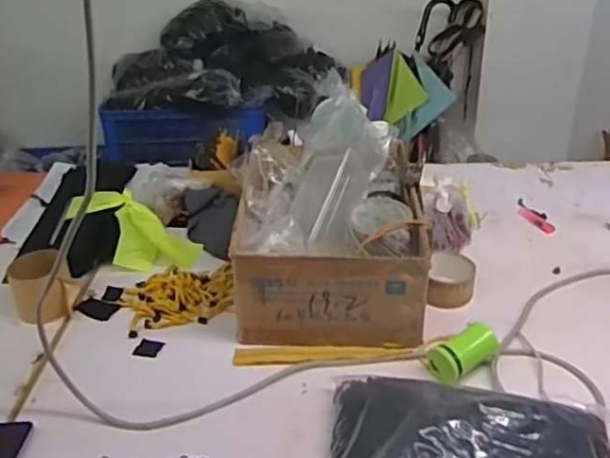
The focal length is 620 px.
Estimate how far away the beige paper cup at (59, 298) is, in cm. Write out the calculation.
Endpoints: (32, 251), (55, 320)
Real size: about 10.6 cm
Size in the image = sqrt((55 - 32)^2 + (320 - 251)^2) = 73 px
Distance = focal length * real size / size in the image = 620 * 10.6 / 73 = 90.0 cm
